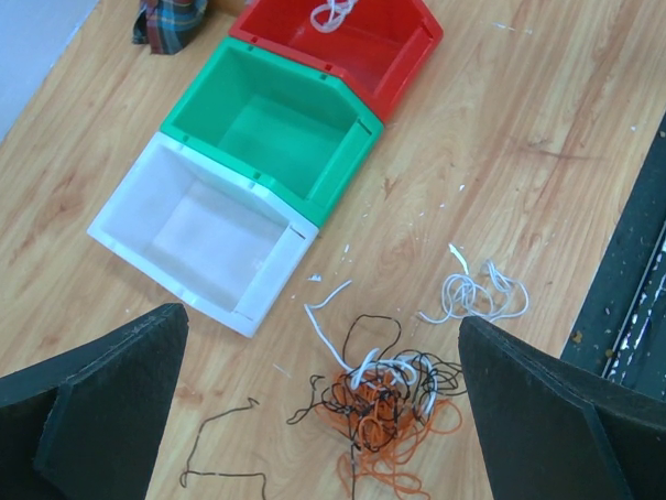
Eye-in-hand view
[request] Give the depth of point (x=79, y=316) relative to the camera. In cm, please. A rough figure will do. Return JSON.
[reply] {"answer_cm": 51}
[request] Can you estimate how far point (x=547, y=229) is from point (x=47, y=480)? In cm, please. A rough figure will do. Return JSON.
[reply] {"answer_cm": 44}
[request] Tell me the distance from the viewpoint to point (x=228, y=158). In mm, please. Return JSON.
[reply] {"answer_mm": 436}
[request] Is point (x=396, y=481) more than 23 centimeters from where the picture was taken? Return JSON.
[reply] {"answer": true}
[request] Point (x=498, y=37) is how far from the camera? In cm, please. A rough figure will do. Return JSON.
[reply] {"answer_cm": 51}
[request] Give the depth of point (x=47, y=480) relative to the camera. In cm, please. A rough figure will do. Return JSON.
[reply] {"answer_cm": 7}
